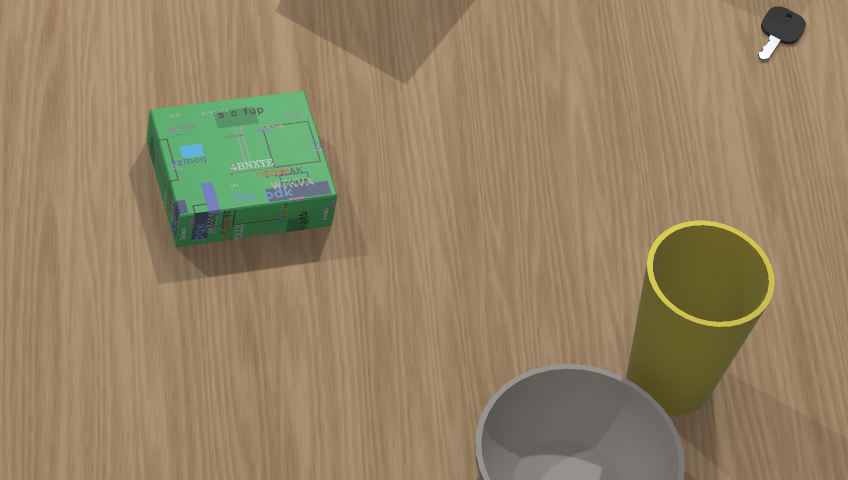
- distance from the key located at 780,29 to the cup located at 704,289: 0.25 m
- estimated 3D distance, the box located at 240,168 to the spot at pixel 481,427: 0.20 m
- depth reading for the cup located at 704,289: 1.50 m
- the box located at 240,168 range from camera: 1.53 m
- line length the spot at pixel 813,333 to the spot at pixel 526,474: 0.20 m
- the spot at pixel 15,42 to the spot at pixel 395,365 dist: 0.29 m
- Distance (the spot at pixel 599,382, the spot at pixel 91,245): 0.28 m
